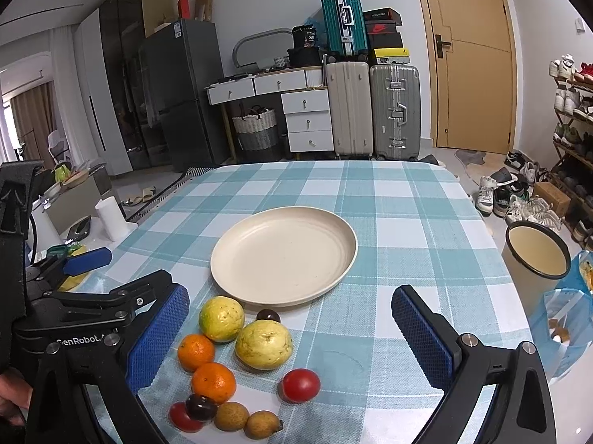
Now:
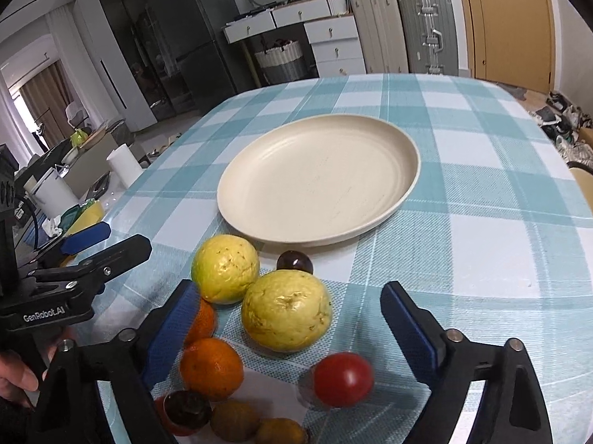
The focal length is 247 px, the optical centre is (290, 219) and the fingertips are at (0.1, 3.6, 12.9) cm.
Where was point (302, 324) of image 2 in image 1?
[276, 350]
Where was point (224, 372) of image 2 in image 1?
[225, 382]
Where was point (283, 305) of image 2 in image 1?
[264, 339]
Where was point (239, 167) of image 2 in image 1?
[225, 244]
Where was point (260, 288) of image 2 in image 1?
[249, 329]
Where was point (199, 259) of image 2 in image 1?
[207, 311]
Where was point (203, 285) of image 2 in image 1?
[209, 328]
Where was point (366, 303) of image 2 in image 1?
[315, 343]
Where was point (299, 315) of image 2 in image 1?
[274, 344]
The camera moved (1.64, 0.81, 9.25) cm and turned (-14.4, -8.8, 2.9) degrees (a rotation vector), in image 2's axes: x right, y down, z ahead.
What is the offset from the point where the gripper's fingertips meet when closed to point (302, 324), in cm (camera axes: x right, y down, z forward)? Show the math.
In image 1: (276, 350)
Lens distortion: too large to triangulate
Depth ≈ 11.2 cm
Right of the camera ≈ 0.6 cm
Down from the camera ≈ 5.1 cm
From the fingertips = (right, down, depth) − fingertips = (0.6, 5.1, 11.2) − (0.1, 3.6, 12.9) = (0.5, 1.5, -1.7) cm
Between the fingers? yes
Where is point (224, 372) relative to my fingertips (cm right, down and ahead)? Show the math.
In image 1: (225, 382)
Lens distortion: too large to triangulate
Depth ≈ 11.2 cm
Right of the camera ≈ -3.6 cm
Down from the camera ≈ 8.3 cm
From the fingertips = (right, down, depth) − fingertips = (-3.6, 8.3, 11.2) − (0.1, 3.6, 12.9) = (-3.7, 4.7, -1.7) cm
Between the fingers? no
